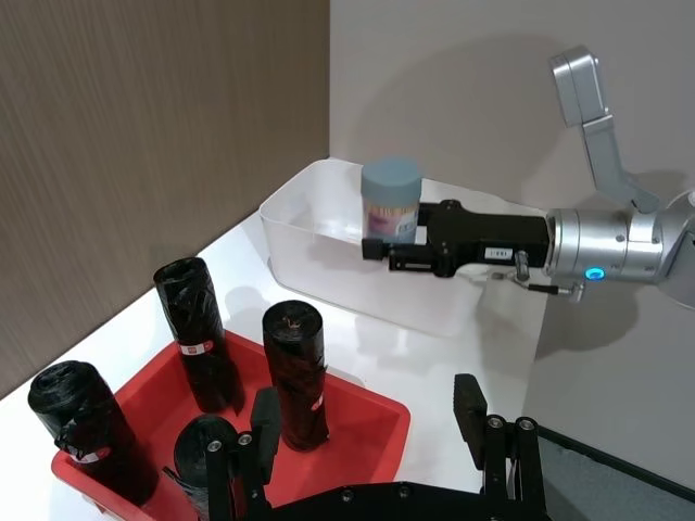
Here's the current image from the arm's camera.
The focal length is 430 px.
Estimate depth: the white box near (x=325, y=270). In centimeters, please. The camera is 54.0 centimeters from the white box near (x=325, y=270).
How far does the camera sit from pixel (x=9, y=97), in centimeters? 37.7 centimeters from the camera.
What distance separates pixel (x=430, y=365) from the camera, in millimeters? I'd say 498 millimeters.
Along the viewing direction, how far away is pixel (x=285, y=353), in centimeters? It's about 31.6 centimeters away.
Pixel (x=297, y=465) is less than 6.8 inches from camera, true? No.
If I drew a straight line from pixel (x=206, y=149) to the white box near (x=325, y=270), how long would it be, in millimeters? About 257 millimeters apart.
